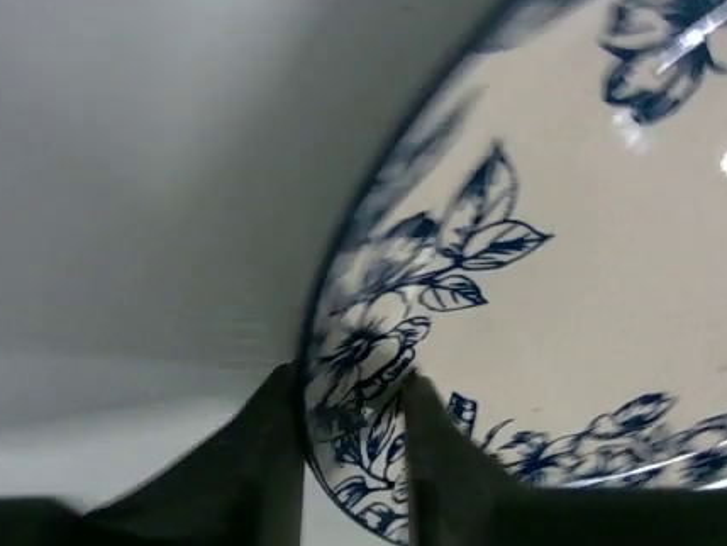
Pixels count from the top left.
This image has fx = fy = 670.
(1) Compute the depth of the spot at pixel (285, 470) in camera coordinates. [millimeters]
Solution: 109 millimeters.
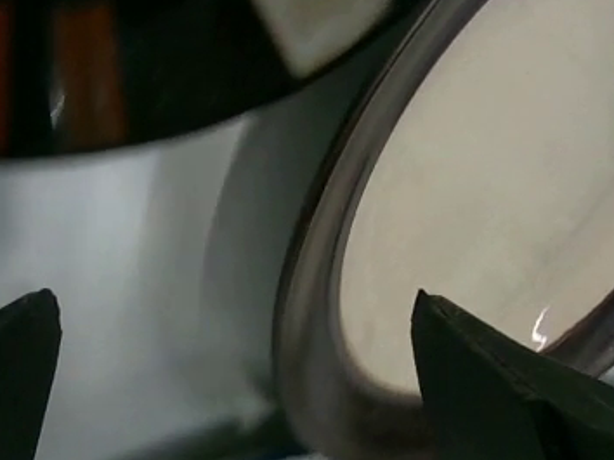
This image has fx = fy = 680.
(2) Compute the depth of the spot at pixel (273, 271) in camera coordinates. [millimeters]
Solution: 199 millimeters.
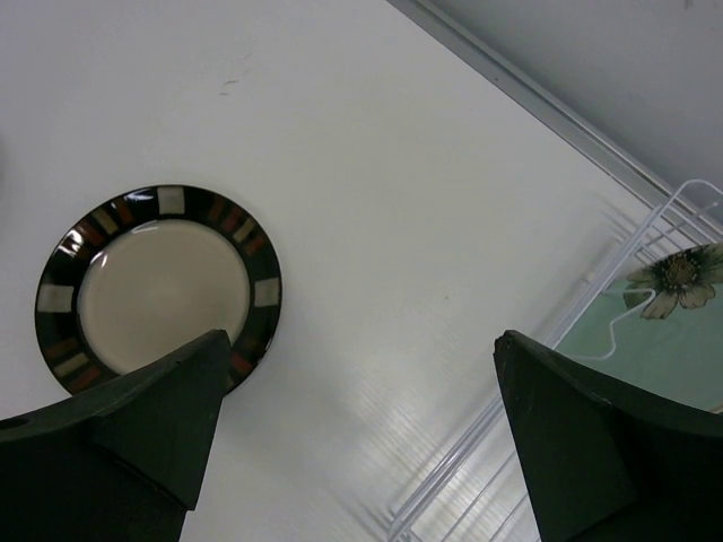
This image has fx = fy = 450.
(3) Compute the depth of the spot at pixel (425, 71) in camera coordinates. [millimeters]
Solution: 514 millimeters.
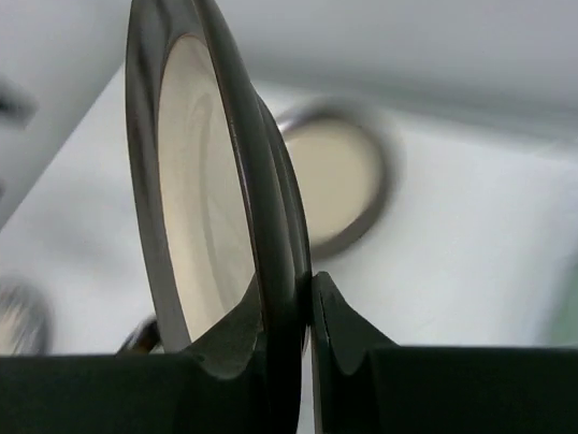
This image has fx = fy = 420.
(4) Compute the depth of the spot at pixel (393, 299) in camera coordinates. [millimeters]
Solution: 453 millimeters.
